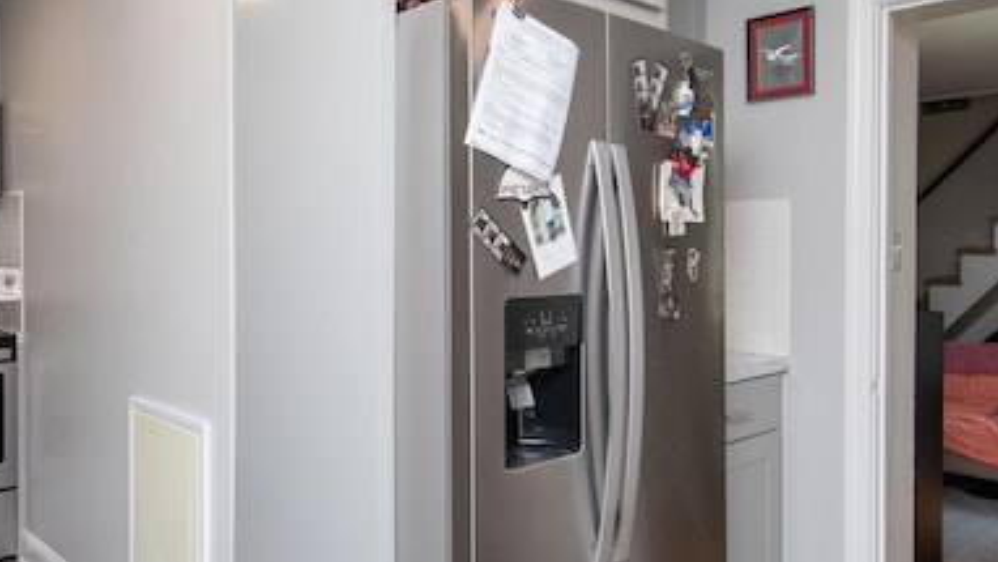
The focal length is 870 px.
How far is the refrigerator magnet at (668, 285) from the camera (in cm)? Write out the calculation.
Edge pixels: (665, 248), (668, 321)
Actual size ≈ 16.6 cm
Size in the image = sqrt((668 - 665)^2 + (321 - 248)^2) = 73 px
Distance from the camera = focal length * actual size / size in the image = 870 * 16.6 / 73 = 197.8 cm
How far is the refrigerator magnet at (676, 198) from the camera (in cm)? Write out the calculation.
Edge pixels: (671, 159), (671, 237)
Actual size ≈ 17.7 cm
Size in the image = 237 - 159 = 78 px
Distance from the camera = focal length * actual size / size in the image = 870 * 17.7 / 78 = 197.4 cm
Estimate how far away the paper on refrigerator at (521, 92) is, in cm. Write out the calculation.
Edge pixels: (542, 21), (504, 165)
Actual size ≈ 28.4 cm
Size in the image = sqrt((542 - 504)^2 + (165 - 21)^2) = 149 px
Distance from the camera = focal length * actual size / size in the image = 870 * 28.4 / 149 = 165.8 cm
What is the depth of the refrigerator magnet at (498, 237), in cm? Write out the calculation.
Edge pixels: (472, 214), (523, 271)
Actual size ≈ 14.3 cm
Size in the image = sqrt((523 - 472)^2 + (271 - 214)^2) = 76 px
Distance from the camera = focal length * actual size / size in the image = 870 * 14.3 / 76 = 163.7 cm
